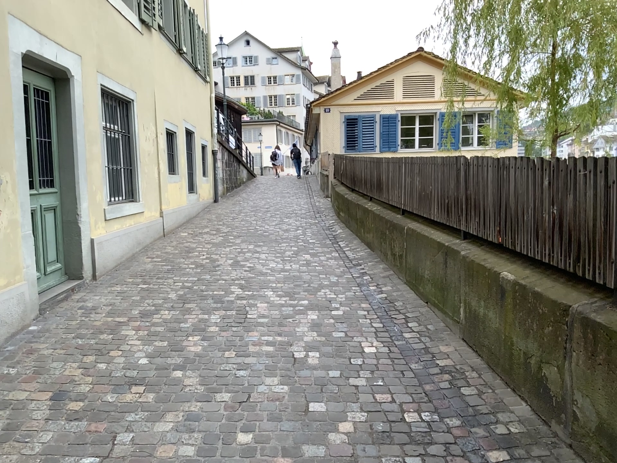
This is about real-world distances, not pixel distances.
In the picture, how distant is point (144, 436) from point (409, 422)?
1363 mm

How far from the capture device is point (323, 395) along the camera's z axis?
301 cm

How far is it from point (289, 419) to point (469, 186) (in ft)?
7.08

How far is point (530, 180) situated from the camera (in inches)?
115

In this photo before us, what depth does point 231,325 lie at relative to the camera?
4172 mm

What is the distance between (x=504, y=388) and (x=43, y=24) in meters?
4.95

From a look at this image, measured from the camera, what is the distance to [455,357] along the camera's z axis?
138 inches

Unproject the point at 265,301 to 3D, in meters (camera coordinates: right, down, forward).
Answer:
(-0.36, 0.66, 4.84)

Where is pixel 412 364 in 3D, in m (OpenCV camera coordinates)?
(0.73, 0.89, 3.44)

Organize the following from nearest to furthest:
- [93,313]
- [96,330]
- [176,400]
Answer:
1. [176,400]
2. [96,330]
3. [93,313]

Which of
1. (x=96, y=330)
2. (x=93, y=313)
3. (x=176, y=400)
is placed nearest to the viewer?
(x=176, y=400)

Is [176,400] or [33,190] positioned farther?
[33,190]

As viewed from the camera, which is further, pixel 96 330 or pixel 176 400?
pixel 96 330

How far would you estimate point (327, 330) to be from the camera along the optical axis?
4094 millimetres

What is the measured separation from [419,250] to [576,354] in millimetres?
2570

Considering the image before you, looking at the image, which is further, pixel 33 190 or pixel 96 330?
pixel 33 190

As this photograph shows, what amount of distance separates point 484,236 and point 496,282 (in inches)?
20.9

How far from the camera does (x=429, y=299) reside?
458cm

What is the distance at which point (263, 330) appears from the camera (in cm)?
407

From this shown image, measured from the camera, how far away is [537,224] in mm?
2854

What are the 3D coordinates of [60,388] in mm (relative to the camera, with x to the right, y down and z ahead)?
(-1422, 915, 3002)

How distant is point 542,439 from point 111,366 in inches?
100

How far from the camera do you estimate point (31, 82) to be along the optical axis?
4.55 m
